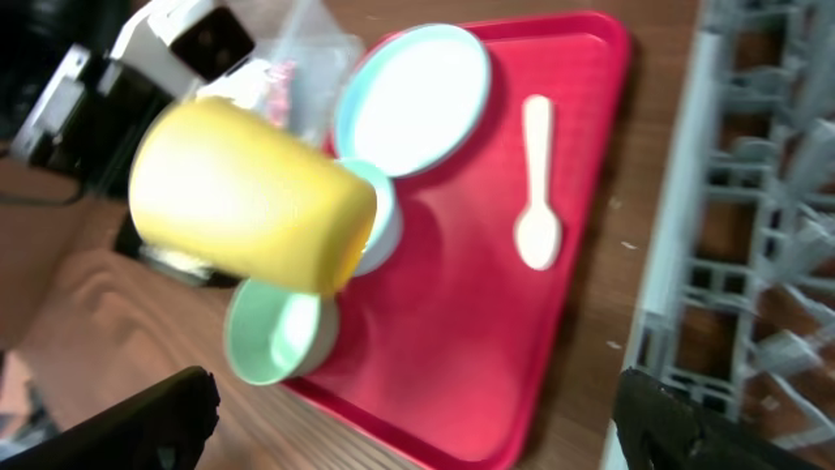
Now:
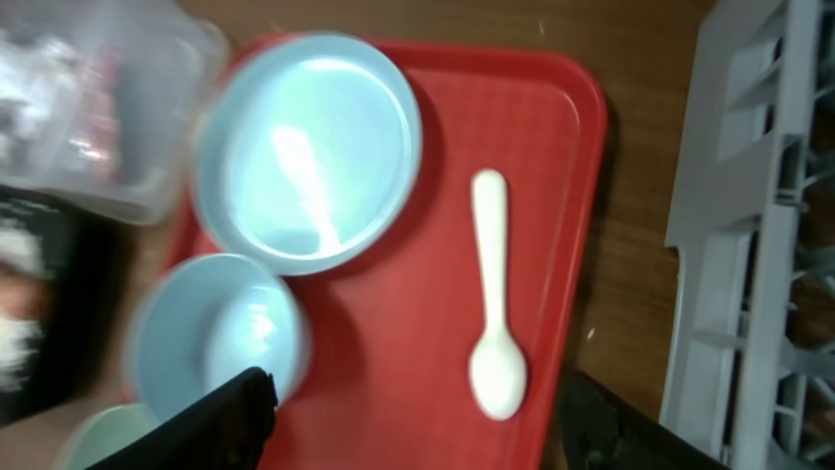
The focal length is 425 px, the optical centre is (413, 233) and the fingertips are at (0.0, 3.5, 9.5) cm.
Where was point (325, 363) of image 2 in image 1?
[410, 242]
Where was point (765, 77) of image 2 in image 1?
out of view
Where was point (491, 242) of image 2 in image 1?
[538, 145]
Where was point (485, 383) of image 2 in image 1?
[528, 242]
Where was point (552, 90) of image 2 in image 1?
[589, 37]
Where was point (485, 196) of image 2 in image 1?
[535, 115]
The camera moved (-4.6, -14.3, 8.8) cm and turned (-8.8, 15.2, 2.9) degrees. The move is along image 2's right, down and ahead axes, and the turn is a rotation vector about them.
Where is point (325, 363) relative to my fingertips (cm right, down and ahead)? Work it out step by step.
Same point in image 1: (410, 242)
Lens distortion: small
Without the rotation = (410, 242) rotated by (8.8, -15.2, -2.9) degrees = (292, 178)
Disparity in y = 178 - 363 = -185 px
Pixels from centre = 178 - 233 = -55 px
Depth = (focal length * move down - pixels from centre * move ahead) / disparity = (425 * (-14.3) - (-55) * 8.8) / (-185) = (-6077.5 - (-484)) / (-185) = -5593.5 / (-185) = 30.2 cm
Right of the camera = (x - centre x) * depth / focal length = (325 - 413) * 30.2 / 425 = -6.3 cm
Down from the camera = (y - centre y) * depth / focal length = (363 - 233) * 30.2 / 425 = 9.2 cm
Offset = (right, down, depth) - fingertips = (-6.3, 9.2, 30.2) - (0.0, 3.5, 9.5) = (-6.3, 5.7, 20.7) cm
Between the fingers? no
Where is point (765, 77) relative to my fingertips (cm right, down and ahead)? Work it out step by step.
Same point in image 1: out of view, so can't triangulate
Depth by eye ≈ 17.6 cm
Right of the camera ≈ 14.8 cm
Down from the camera ≈ -6.6 cm
Offset = (right, down, depth) - fingertips = (14.8, -6.6, 17.6) - (0.0, 3.5, 9.5) = (14.8, -10.1, 8.1) cm
Between the fingers? no
